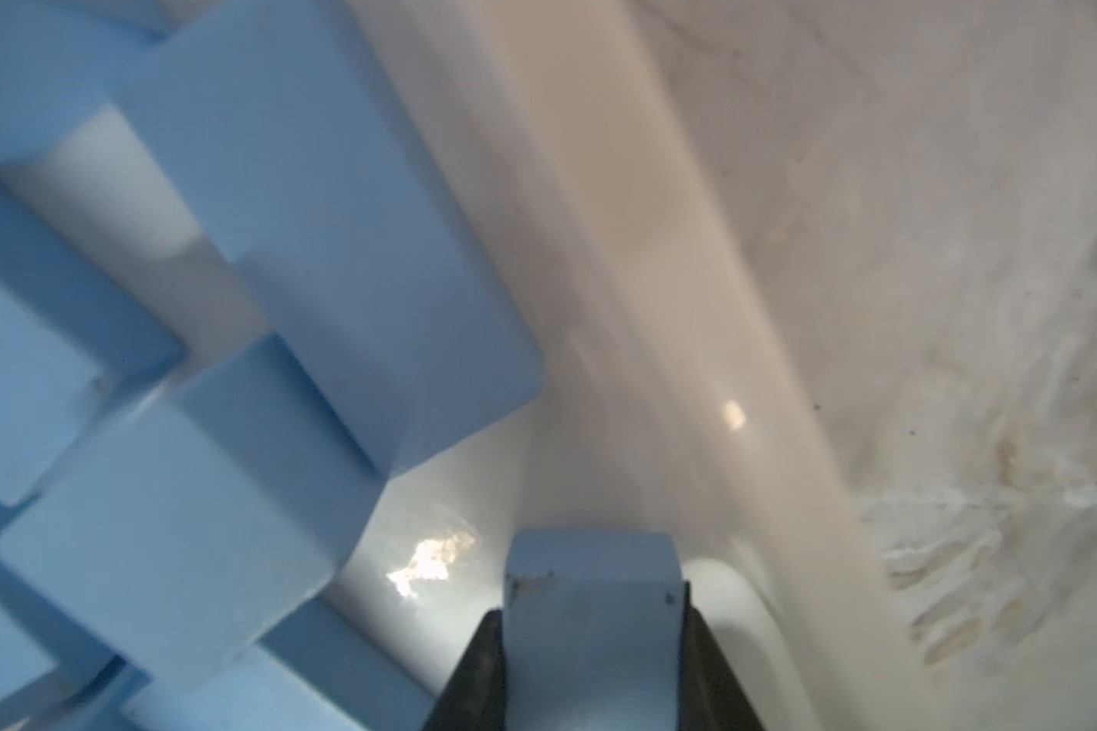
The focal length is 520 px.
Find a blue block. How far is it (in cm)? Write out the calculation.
Location: (261, 107)
Edge pixels: (246, 287), (433, 163)
Size in the image = √((433 − 246)² + (287 − 163)²) = 224 px
Actual size ≈ 2.9 cm
Depth = focal length × actual size ÷ size in the image = 520 × 2.9 ÷ 224 = 6.7 cm
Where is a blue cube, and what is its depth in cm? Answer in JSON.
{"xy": [9, 11], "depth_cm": 5.3}
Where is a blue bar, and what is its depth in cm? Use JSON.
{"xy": [199, 522], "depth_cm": 6.3}
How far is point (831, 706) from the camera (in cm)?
12.3
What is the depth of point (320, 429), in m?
0.074
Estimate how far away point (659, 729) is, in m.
0.082
